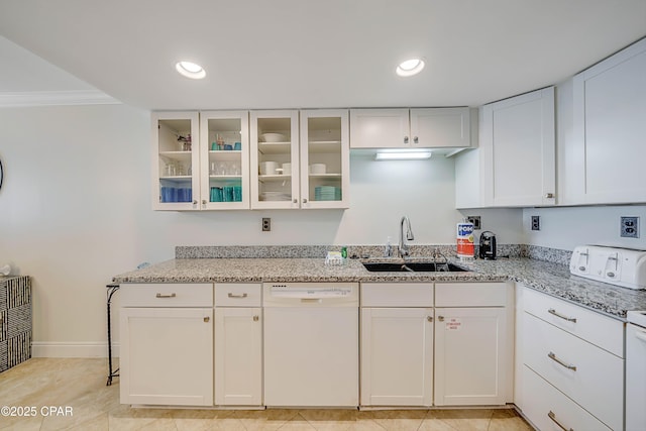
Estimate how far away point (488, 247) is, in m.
2.051
